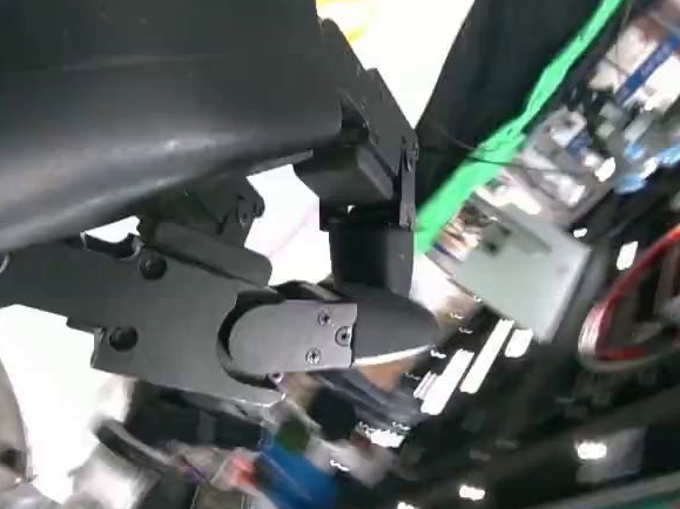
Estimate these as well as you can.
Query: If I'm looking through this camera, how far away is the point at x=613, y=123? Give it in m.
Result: 1.12 m
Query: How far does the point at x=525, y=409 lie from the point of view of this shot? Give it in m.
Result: 3.33 m
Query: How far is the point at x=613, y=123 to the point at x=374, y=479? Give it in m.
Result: 4.35 m
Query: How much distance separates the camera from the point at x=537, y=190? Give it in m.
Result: 5.47 m
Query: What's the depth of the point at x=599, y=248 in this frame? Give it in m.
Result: 4.52 m
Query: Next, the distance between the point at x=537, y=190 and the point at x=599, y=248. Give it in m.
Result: 1.20 m
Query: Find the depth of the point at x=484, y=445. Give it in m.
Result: 3.41 m
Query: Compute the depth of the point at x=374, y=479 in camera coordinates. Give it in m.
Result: 4.59 m
